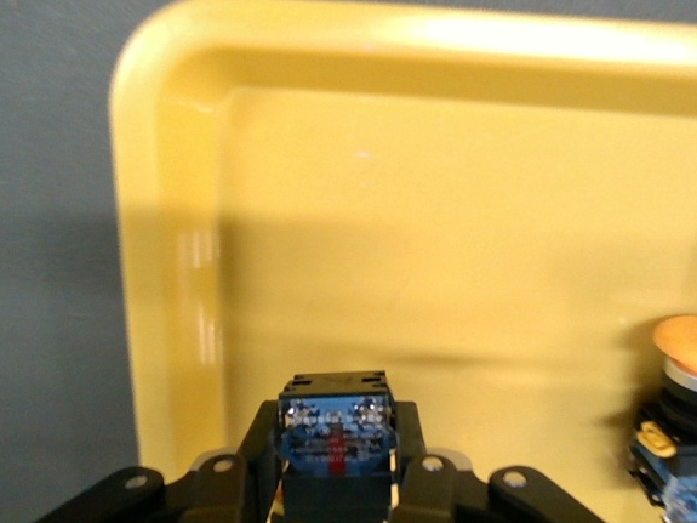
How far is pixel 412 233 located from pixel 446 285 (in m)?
0.026

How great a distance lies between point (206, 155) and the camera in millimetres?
172

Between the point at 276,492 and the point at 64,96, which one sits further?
the point at 64,96

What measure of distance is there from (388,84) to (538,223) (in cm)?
7.8

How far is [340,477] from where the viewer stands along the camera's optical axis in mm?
127

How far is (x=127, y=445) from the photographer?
220 millimetres

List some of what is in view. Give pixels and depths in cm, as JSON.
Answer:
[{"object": "dark-bodied button", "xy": [331, 443], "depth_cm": 13.0}]

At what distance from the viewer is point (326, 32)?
0.468ft

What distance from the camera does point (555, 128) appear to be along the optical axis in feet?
0.561

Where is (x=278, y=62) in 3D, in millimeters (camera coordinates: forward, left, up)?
(152, 23, 64)

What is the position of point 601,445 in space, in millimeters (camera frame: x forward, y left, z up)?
(205, -114, -83)

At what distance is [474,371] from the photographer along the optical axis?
0.650 feet

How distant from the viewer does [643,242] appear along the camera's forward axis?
18.0 centimetres

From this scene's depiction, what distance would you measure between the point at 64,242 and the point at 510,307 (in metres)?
0.186

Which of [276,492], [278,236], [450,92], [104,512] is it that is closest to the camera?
[104,512]

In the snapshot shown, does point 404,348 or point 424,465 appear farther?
point 404,348

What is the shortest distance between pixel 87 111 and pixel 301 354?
12.7 cm

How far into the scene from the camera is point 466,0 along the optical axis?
0.164m
